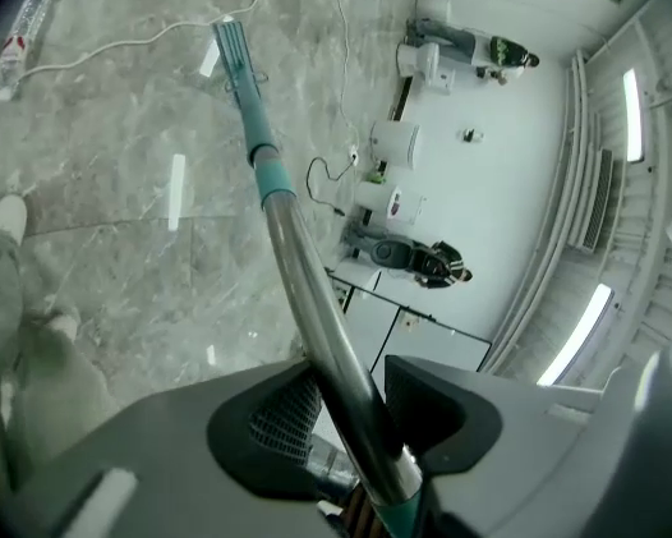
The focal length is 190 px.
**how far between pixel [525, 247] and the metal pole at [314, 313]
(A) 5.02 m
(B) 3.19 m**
B

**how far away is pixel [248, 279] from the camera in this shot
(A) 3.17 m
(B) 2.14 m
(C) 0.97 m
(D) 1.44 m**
C

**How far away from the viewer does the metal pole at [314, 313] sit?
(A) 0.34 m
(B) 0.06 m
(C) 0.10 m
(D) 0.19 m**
C

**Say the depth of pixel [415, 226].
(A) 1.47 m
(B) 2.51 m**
B

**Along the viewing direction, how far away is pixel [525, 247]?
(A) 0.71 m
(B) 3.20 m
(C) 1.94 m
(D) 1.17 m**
C

